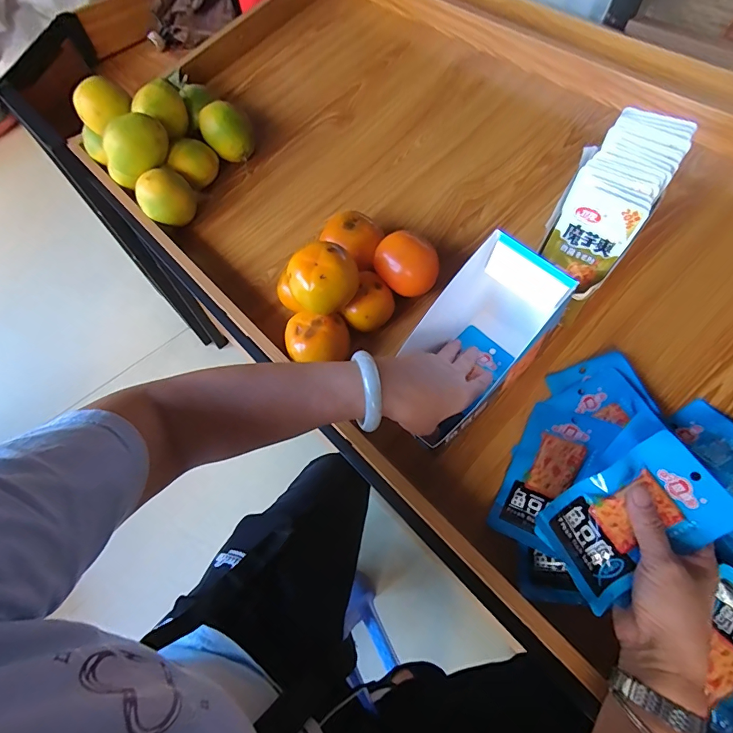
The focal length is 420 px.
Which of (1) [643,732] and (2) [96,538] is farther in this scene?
(1) [643,732]

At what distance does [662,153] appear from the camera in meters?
0.40

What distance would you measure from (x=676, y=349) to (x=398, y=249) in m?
0.34

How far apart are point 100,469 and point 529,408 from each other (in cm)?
41.3

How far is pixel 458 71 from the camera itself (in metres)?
0.71

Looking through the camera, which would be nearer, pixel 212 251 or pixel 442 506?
pixel 442 506

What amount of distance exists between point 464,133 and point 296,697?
75.5cm

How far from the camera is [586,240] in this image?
42.9 cm

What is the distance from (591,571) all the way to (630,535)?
4.5 cm

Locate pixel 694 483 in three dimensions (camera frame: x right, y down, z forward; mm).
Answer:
(278, 99, 353)

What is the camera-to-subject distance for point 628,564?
0.35 metres

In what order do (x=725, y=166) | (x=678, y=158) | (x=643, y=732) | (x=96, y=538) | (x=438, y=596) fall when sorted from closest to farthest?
(x=96, y=538) → (x=643, y=732) → (x=678, y=158) → (x=725, y=166) → (x=438, y=596)

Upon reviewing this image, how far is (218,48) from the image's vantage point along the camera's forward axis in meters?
0.82

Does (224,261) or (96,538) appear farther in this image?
(224,261)

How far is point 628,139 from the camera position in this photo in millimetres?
413

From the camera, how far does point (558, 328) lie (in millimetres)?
506

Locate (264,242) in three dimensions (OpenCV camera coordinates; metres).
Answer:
(-0.158, -0.191, 0.647)

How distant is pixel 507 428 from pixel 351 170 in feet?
1.52

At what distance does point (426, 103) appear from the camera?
0.69 metres

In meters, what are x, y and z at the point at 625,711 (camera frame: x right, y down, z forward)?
(0.187, 0.249, 0.302)

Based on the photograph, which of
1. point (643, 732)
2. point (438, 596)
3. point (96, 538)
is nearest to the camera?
point (96, 538)

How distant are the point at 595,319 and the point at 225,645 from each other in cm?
54.9

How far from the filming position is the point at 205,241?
663 millimetres
